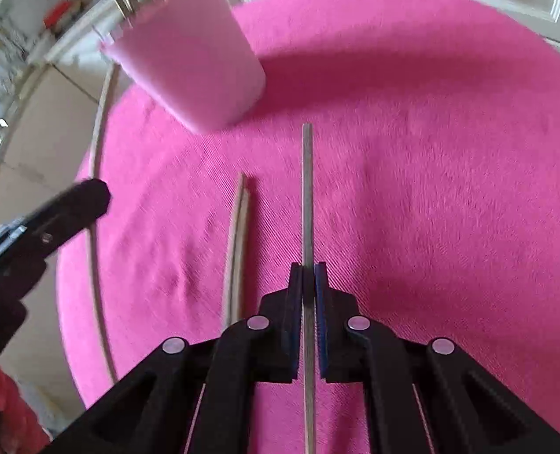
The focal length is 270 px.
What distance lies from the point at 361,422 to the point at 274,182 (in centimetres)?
14.6

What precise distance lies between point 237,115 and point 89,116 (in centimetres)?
116.4

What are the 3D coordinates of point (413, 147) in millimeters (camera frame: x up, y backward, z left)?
(45, -136, -75)

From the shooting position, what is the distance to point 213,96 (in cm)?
16.3

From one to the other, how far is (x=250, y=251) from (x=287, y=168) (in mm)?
54

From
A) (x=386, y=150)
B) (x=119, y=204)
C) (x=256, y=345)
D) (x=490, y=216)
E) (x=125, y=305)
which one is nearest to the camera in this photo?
(x=256, y=345)

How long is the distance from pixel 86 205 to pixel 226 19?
0.13 m

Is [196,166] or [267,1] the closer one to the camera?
[196,166]

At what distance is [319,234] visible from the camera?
14.3 cm

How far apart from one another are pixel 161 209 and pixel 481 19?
320mm

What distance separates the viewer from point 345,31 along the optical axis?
0.583 ft

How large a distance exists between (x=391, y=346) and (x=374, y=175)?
10.0cm

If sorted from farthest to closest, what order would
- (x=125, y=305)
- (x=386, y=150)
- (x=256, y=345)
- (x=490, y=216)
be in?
(x=125, y=305) > (x=386, y=150) > (x=490, y=216) > (x=256, y=345)

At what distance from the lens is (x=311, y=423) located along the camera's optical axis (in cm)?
10.9

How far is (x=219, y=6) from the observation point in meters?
0.12

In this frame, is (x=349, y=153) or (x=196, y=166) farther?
(x=196, y=166)

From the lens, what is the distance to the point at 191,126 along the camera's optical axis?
0.630ft

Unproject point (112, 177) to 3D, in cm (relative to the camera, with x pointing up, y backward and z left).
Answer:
(4.5, -23.2, 17.0)

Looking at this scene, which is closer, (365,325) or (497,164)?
(365,325)

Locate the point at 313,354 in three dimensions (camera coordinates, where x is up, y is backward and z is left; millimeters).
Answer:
(-61, -119, -14)

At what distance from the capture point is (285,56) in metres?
0.19

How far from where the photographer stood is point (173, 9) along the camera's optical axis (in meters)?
0.10

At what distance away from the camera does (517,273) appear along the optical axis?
0.10 metres
